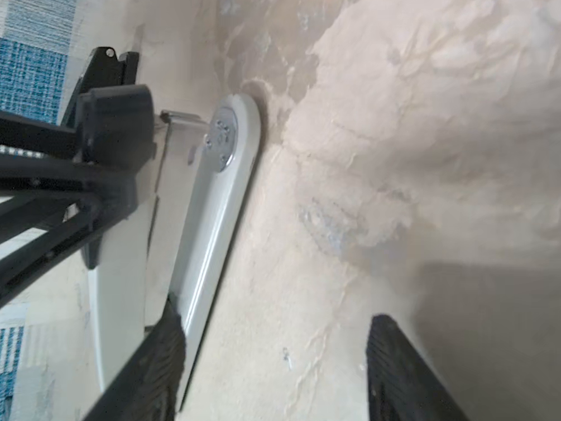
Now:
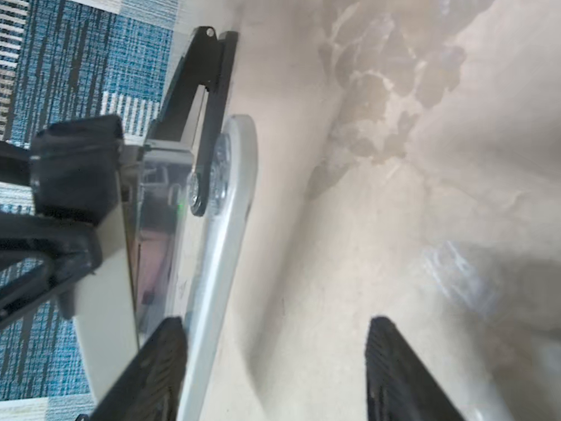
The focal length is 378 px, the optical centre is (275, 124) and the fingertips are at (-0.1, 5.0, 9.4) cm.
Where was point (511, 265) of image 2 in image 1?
[352, 207]
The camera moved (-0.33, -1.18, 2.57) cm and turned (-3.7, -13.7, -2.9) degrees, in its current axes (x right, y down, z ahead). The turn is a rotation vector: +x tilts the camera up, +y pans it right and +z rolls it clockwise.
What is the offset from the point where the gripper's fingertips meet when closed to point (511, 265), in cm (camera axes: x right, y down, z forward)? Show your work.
Match in image 1: (352, 207)
Lens distortion: small
Corrected for the turn = (352, 207) rotated by (3.7, 13.7, 2.9) degrees = (447, 194)
Disparity in y = 194 - 265 = -71 px
Pixels from centre = 194 - 124 = 70 px
Depth = (focal length * move down - pixels from centre * move ahead) / disparity = (378 * (-1.18) - 70 * 2.57) / (-71) = (-446.04 - 179.9) / (-71) = -625.94 / (-71) = 8.8 cm
Right of the camera: about 5.5 cm
Down from the camera: about 3.1 cm
From the fingertips = (right, down, depth) - fingertips = (5.5, 3.1, 8.8) - (-0.1, 5.0, 9.4) = (5.6, -1.9, -0.6) cm
Would the fingertips close on that exact spot? no
